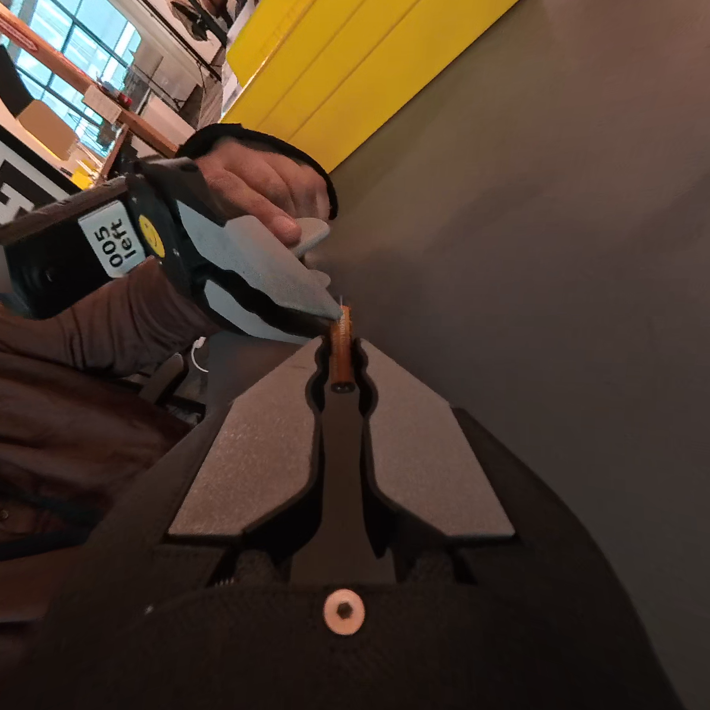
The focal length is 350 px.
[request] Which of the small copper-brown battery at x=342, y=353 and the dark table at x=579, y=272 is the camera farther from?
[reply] The dark table.
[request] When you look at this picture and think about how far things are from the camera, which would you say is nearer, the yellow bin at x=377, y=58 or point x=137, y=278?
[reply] The yellow bin at x=377, y=58.
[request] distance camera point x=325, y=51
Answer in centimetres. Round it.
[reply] 28 cm.
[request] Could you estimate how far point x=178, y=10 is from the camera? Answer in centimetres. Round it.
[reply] 321 cm.
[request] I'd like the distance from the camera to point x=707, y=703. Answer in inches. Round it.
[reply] 4 in.
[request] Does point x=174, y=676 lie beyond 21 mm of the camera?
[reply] Yes.
